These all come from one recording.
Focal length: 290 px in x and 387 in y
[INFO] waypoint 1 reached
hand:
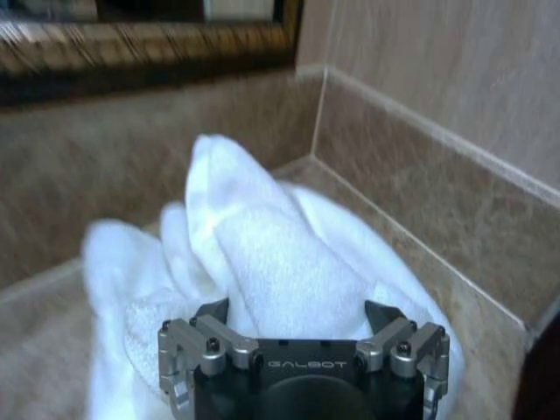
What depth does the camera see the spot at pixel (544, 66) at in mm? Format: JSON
{"value_mm": 298}
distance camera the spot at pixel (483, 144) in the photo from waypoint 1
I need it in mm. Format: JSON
{"value_mm": 351}
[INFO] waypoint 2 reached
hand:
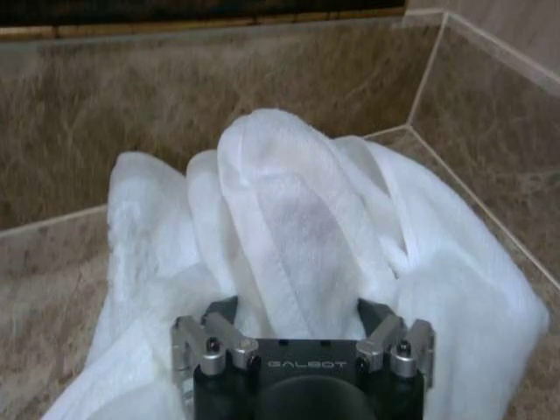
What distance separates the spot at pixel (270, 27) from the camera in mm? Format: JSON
{"value_mm": 267}
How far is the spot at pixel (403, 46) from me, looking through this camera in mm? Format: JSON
{"value_mm": 353}
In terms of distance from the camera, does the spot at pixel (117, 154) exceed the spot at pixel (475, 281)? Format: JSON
{"value": true}
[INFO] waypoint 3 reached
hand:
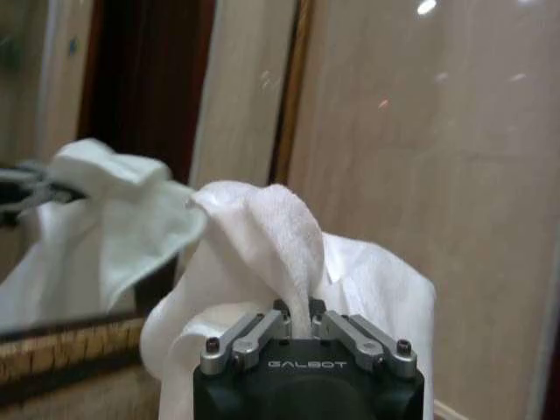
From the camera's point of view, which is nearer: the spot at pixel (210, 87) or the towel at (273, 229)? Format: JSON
{"value": "towel at (273, 229)"}
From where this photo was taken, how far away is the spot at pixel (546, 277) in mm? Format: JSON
{"value_mm": 381}
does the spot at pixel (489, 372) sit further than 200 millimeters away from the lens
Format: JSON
{"value": true}
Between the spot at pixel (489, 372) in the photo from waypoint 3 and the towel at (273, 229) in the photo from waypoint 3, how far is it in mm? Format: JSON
{"value_mm": 406}
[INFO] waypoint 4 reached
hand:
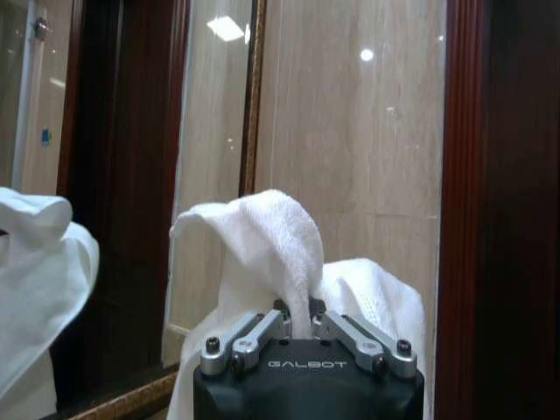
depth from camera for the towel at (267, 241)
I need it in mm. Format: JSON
{"value_mm": 197}
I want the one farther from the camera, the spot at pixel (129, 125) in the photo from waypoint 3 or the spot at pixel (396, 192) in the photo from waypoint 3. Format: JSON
{"value": "spot at pixel (129, 125) in the photo from waypoint 3"}
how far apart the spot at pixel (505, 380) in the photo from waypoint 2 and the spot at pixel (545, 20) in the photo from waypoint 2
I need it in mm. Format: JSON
{"value_mm": 279}
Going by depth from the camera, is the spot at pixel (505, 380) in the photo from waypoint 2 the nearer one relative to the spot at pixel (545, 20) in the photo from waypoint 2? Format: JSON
{"value": true}
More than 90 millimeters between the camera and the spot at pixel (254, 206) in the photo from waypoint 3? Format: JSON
{"value": true}
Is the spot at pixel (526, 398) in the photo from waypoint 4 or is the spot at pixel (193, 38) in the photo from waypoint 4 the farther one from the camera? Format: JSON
{"value": "spot at pixel (193, 38) in the photo from waypoint 4"}
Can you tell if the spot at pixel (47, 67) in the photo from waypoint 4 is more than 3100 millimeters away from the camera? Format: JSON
{"value": false}
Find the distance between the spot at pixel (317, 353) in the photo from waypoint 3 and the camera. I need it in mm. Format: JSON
{"value_mm": 139}
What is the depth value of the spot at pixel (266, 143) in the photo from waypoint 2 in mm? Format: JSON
{"value_mm": 220}
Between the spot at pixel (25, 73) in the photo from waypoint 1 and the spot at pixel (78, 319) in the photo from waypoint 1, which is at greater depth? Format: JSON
{"value": "spot at pixel (78, 319) in the photo from waypoint 1"}
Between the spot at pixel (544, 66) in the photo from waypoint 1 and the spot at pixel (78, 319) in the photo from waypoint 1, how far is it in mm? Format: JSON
{"value_mm": 504}
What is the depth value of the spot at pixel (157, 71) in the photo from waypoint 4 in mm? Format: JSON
{"value_mm": 1196}
